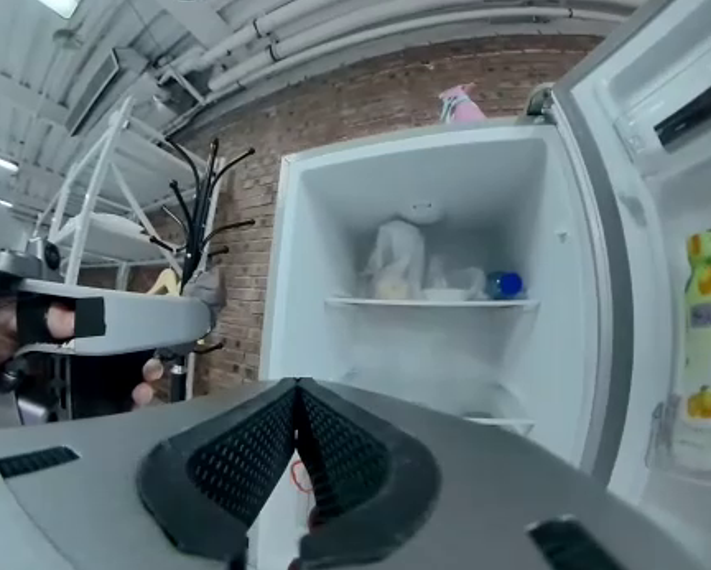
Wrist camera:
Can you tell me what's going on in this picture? A gripper with dark textured fingers is in front of an open white fridge holding a few items, with a brick wall, a black coat rack and white ceiling pipes around it.
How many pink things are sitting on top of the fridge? One
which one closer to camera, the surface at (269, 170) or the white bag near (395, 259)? the white bag near (395, 259)
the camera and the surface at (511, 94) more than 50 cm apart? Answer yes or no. yes
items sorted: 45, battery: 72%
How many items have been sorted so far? So far, 45 items have been sorted.
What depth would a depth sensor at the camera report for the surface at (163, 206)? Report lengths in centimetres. 134.1 cm
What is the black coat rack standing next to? A brick wall
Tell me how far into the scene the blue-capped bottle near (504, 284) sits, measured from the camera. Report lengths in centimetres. 48.5 cm
